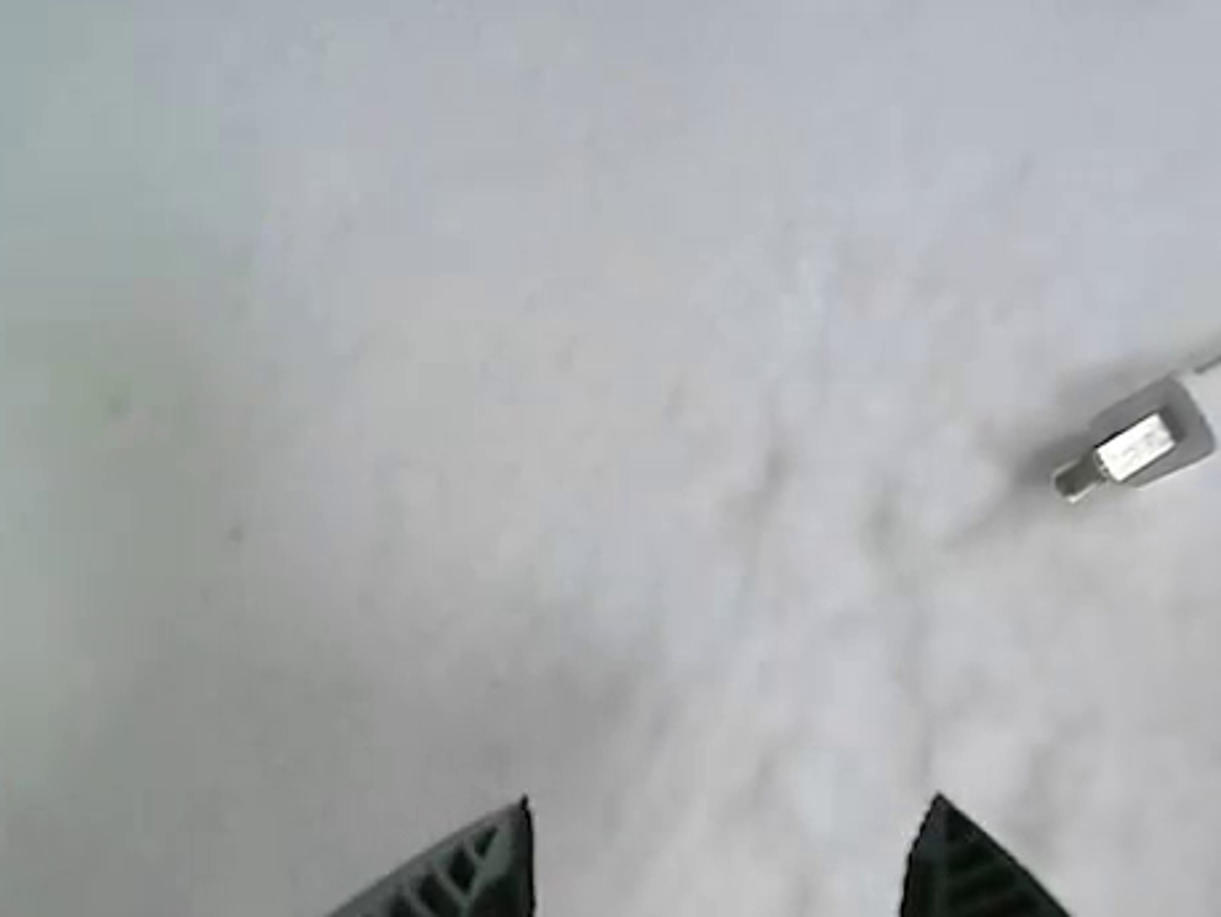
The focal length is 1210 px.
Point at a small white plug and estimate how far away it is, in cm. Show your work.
Position in the image: (1155, 430)
Edges: (1176, 377), (1213, 451)
Apparent size = sqrt((1213 - 1176)^2 + (451 - 377)^2) = 83 px
Physical size: about 1.1 cm
Distance = focal length * physical size / apparent size = 1210 * 1.1 / 83 = 16.0 cm
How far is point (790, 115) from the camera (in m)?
0.198
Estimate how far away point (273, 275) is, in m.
0.194
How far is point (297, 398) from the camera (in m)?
0.187
